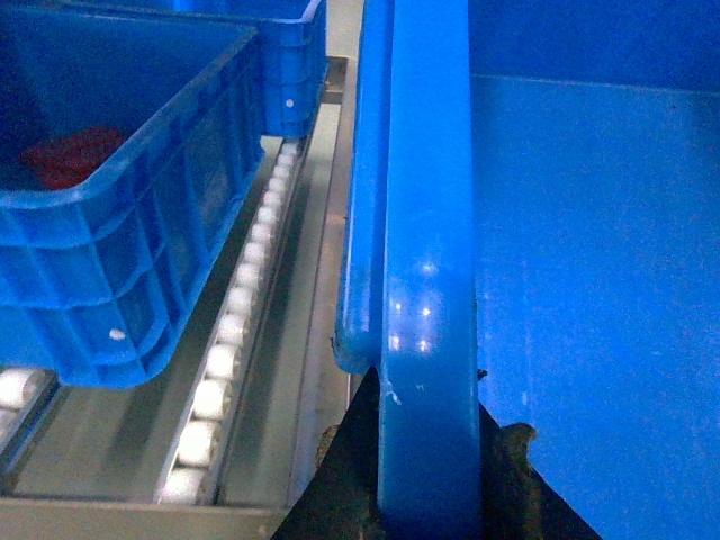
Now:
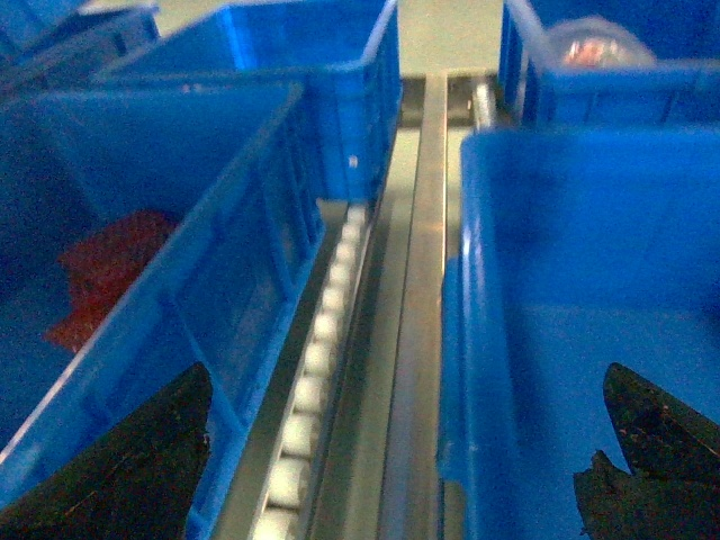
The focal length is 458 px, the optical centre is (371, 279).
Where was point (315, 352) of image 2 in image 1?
[259, 229]
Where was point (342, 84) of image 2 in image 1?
[285, 34]
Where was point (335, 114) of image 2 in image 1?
[278, 59]
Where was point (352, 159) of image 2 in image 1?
[289, 101]
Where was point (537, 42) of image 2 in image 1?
hidden
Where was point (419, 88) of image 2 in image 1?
[341, 69]
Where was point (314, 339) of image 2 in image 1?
[257, 223]
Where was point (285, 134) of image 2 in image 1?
[244, 58]
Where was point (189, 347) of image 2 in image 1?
[184, 171]
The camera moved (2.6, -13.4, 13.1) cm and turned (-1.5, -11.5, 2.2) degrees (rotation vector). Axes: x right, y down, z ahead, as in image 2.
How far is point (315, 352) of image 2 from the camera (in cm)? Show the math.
Same point in image 1: (259, 229)
Lens distortion: small
Without the rotation = (259, 229) rotated by (1.5, 11.5, -2.2) degrees = (351, 221)
Disparity in y = 221 - 352 = -131 px
Pixels from centre = 221 - 279 = -58 px
Depth = (focal length · move down - pixels from centre · move ahead) / disparity = (458 · (-13.4) - (-58) · 13.1) / (-131) = (-6137.2 - (-759.8)) / (-131) = -5377.4 / (-131) = 41.0 cm
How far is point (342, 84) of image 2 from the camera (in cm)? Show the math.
Same point in image 1: (285, 34)
Lens distortion: small
Without the rotation = (285, 34) rotated by (1.5, 11.5, -2.2) degrees = (368, 25)
Disparity in y = 25 - 84 = -59 px
Pixels from centre = 25 - 279 = -254 px
Depth = (focal length · move down - pixels from centre · move ahead) / disparity = (458 · (-13.4) - (-254) · 13.1) / (-59) = (-6137.2 - (-3327.4)) / (-59) = -2809.8 / (-59) = 47.6 cm
